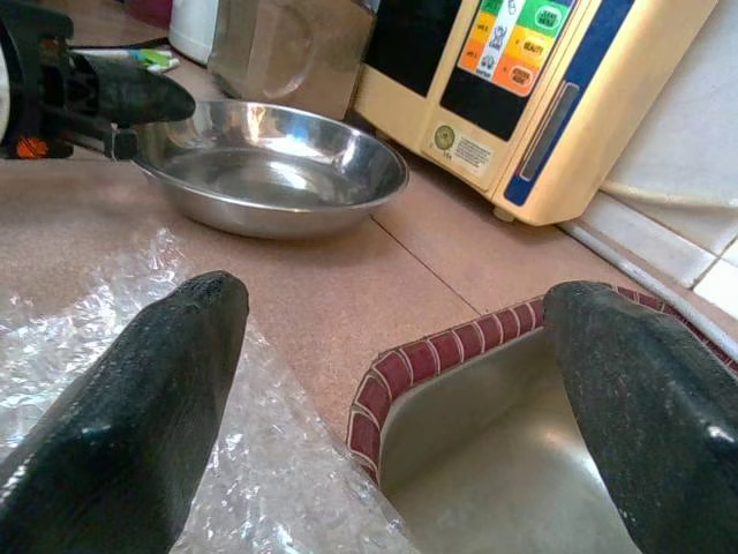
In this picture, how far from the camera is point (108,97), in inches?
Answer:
8.0
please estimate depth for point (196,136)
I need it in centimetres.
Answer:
30.0
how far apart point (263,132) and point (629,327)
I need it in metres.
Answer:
0.307
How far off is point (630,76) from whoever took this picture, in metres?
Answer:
0.293
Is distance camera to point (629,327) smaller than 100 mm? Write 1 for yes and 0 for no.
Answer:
1
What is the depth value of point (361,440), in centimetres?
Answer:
16.4
